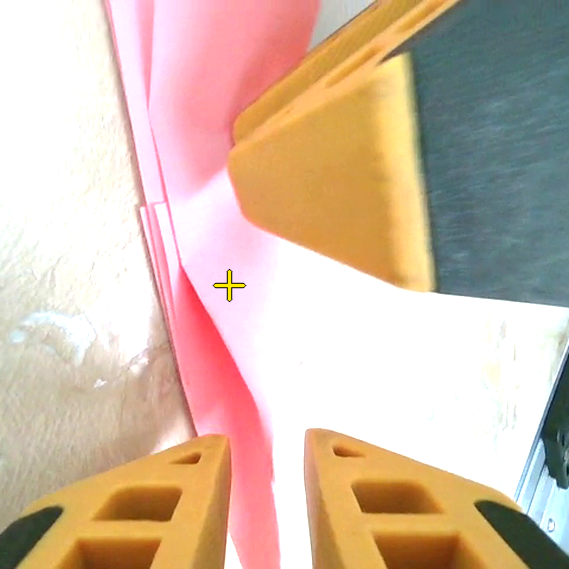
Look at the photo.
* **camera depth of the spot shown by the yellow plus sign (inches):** 4
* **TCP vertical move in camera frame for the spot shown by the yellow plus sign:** up
